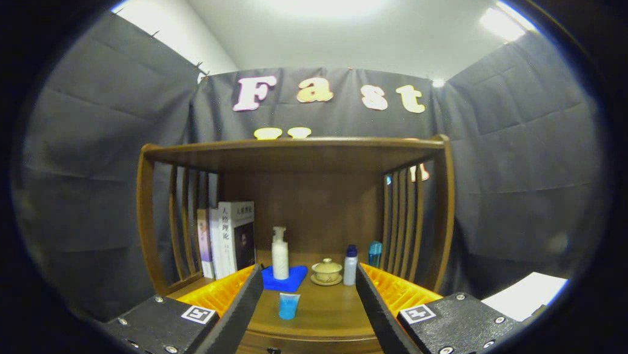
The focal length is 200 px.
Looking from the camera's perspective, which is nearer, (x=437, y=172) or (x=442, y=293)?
(x=437, y=172)

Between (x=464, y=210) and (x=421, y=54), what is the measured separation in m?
2.084

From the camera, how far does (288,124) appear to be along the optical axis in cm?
106.9

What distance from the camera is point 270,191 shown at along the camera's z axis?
0.617 metres

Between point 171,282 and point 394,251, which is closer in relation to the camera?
point 394,251

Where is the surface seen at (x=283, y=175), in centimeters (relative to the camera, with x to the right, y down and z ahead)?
(-9.6, -0.7, 62.0)

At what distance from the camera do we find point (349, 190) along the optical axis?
1.978ft

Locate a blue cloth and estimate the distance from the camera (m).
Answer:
(284,279), 0.476 m

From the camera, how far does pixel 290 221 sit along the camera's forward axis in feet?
1.981

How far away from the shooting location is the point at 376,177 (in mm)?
600

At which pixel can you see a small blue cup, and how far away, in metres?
(288, 306), 0.317 metres

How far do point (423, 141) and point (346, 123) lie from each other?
0.863 meters

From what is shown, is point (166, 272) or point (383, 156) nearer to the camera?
point (383, 156)

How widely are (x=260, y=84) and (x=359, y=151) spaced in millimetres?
1127

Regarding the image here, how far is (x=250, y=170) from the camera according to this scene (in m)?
0.548

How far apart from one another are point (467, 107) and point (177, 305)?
1.499 metres

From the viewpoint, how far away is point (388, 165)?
1.418ft

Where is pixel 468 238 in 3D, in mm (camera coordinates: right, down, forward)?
(837, 370, 776)

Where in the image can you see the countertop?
(321, 316)

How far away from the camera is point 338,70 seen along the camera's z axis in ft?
3.854

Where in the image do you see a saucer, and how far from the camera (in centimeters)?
(330, 283), 45.5 centimeters

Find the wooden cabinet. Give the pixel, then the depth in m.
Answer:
(297, 200), 0.610 m
